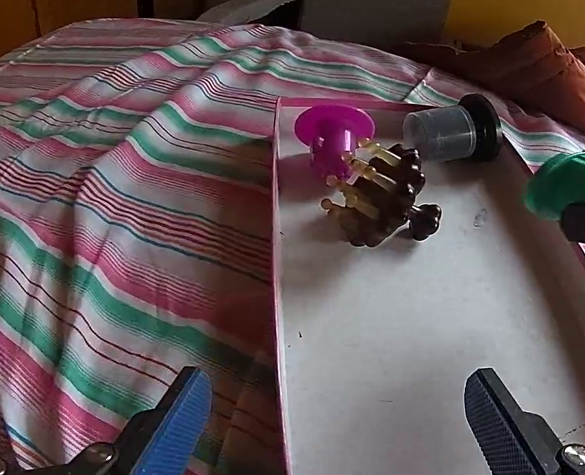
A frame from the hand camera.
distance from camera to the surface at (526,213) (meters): 0.26
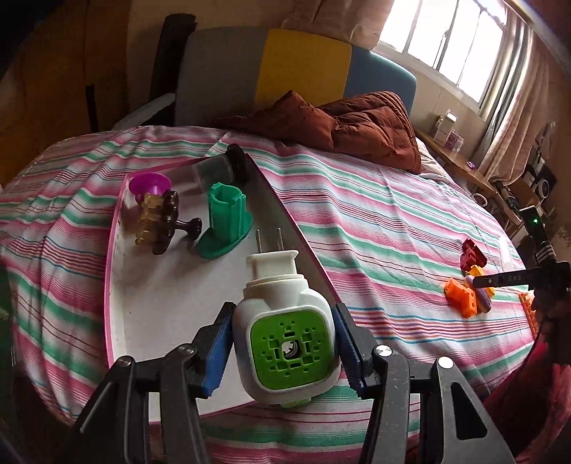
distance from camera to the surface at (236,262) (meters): 0.21
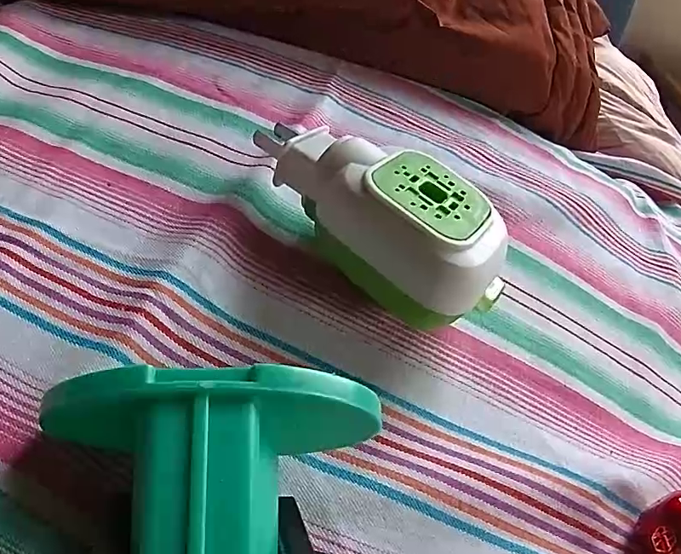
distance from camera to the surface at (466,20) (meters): 0.31
